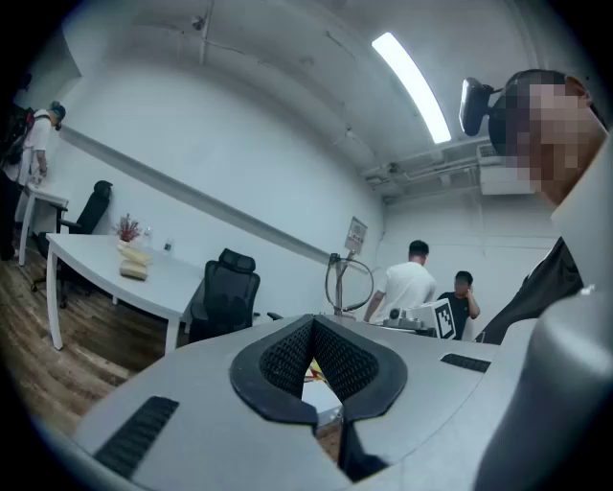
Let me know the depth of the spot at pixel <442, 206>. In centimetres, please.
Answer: 195.1 cm
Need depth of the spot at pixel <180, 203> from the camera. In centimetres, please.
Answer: 119.9 cm
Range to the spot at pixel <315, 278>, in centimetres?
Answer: 209.8 cm
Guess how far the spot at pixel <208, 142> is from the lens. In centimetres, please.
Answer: 117.3 cm
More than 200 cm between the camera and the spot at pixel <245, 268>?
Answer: no
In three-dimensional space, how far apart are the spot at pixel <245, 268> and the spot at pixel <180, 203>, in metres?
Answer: 1.000 m
